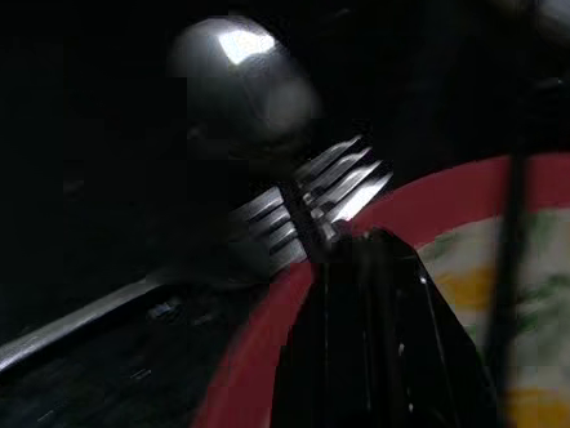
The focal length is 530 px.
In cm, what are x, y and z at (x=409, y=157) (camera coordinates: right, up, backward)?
(4.5, 2.0, -18.5)

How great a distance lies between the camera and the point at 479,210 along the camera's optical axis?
6.48 inches

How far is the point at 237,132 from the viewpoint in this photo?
151 mm

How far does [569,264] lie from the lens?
15.3 cm

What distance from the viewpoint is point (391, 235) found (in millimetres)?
103

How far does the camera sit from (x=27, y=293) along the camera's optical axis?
16.0cm

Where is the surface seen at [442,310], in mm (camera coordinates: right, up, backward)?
(24, -15, -80)

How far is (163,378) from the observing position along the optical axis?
144 millimetres

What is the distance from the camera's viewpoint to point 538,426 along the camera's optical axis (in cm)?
12.7

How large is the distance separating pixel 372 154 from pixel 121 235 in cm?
8.9

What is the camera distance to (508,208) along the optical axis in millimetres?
164

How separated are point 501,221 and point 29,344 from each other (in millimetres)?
142

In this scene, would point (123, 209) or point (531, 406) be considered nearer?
point (531, 406)

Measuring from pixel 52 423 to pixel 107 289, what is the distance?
38 millimetres

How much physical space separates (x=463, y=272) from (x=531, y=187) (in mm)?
43

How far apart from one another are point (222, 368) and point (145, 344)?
2.4 centimetres

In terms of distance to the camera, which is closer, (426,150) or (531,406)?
(531,406)

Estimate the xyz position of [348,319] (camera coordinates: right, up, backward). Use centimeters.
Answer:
(1.0, -1.6, -7.9)

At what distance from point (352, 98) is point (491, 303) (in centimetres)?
10.2

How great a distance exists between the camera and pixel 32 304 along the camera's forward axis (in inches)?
6.22
